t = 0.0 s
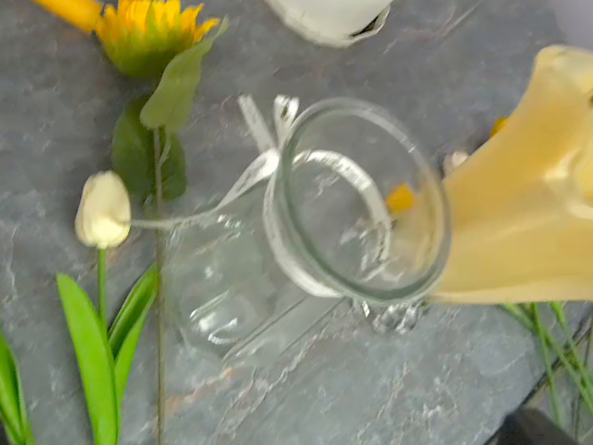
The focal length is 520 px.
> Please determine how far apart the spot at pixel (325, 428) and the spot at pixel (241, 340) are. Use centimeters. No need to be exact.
about 8 cm
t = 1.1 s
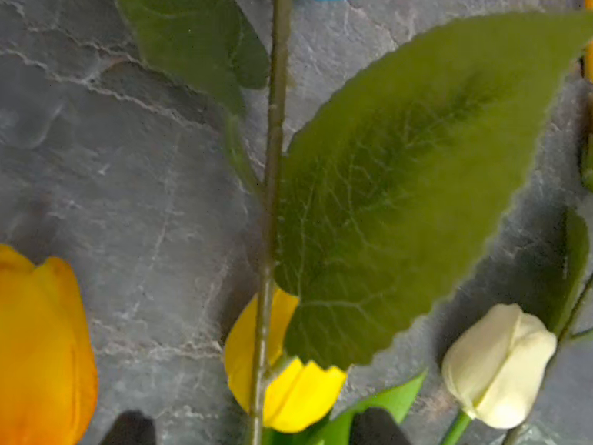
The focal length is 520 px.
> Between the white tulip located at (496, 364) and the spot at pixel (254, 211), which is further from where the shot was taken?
the white tulip located at (496, 364)
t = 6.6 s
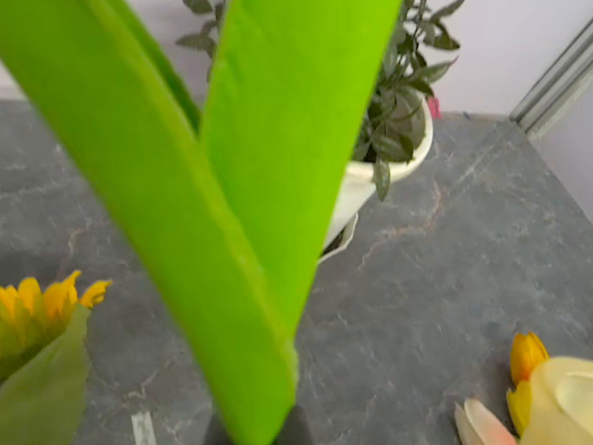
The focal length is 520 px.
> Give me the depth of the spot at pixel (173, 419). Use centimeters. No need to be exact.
about 35 cm
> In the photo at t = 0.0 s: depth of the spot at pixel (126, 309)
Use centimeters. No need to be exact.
about 34 cm
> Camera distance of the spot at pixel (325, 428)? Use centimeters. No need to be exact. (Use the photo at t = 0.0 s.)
about 40 cm
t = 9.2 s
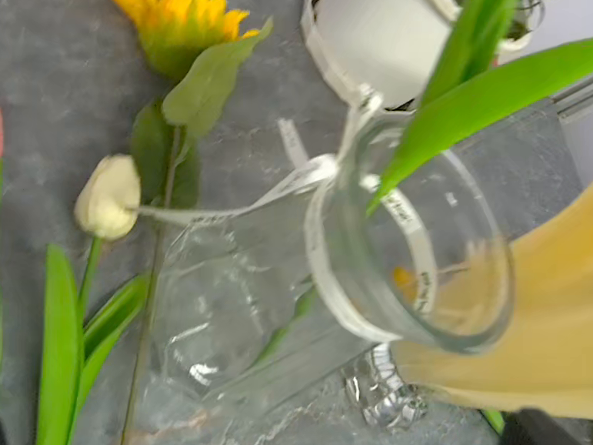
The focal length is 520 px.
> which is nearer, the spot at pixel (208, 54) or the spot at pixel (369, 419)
the spot at pixel (208, 54)
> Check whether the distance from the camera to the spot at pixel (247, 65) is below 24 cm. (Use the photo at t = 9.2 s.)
no
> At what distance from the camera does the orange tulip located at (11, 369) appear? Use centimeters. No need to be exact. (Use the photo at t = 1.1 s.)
about 10 cm
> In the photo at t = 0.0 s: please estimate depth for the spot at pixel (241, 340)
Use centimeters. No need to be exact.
about 38 cm
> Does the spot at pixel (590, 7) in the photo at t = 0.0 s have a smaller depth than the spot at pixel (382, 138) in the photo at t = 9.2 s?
no
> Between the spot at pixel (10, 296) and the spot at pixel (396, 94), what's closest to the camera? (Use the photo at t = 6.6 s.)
the spot at pixel (10, 296)
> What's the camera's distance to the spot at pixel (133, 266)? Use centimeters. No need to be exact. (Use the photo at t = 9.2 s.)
about 32 cm
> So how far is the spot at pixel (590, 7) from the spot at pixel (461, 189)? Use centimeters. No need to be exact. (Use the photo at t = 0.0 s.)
about 63 cm
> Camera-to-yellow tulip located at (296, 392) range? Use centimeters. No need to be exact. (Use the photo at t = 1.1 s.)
about 15 cm
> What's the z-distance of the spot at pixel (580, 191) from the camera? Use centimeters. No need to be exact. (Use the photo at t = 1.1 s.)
about 30 cm
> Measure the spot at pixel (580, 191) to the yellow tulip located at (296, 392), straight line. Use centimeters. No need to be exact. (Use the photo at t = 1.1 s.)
about 22 cm
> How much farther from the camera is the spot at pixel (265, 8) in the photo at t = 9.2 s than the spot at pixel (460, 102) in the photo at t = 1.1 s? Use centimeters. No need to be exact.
37 cm
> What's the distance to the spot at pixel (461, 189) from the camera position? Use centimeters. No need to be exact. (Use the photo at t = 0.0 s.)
about 33 cm
